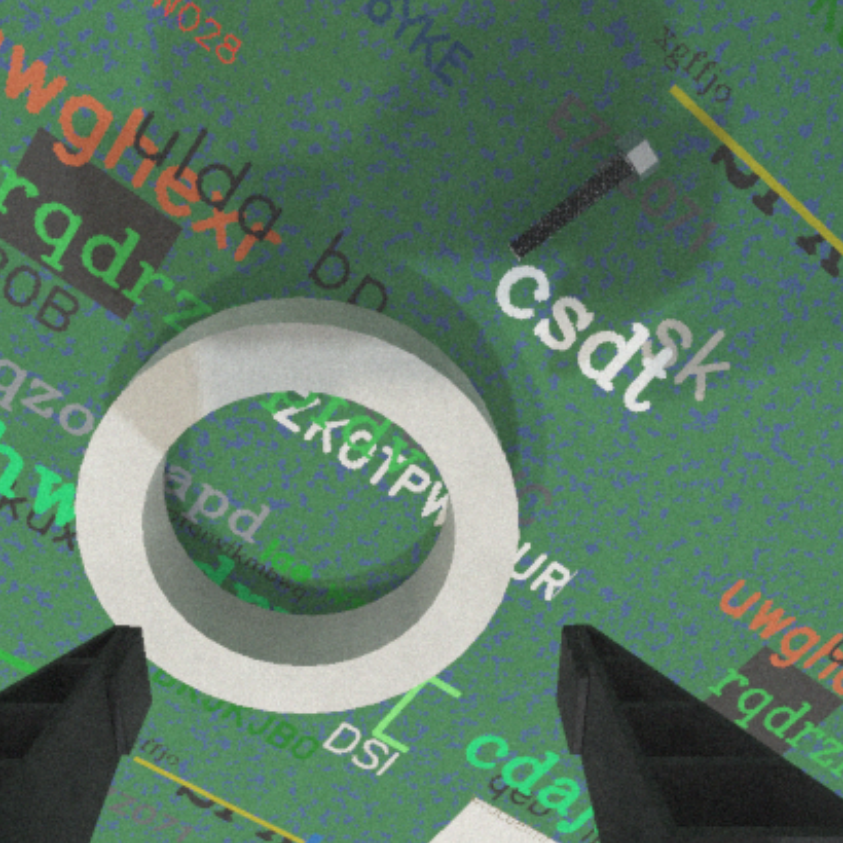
how far is the bolt in front of gripper along the direction its pointing
Give it in cm. Roughly is fine. Answer in JSON. Answer: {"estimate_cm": 7}
If I wanted my jaws lined up with the roll of tape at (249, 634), how far would I slide sideways? Give it in cm. Roughly is fine. Answer in JSON. Count right as positive. Answer: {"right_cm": -3}
How far are the pincers' tips from the point at (208, 399)? Give it in cm. Roughly is fine. Answer in JSON. Answer: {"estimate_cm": 7}
gripper to the bolt: go left or go right? Answer in JSON. Answer: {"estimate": "right"}
fingertips to the roll of tape, forward component along the tool axis only? Give it in cm. Roughly is fine. Answer in JSON. Answer: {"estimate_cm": 6}
The bolt - up or down from the gripper's centerline in the wrist image? Answer in JSON. Answer: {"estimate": "up"}
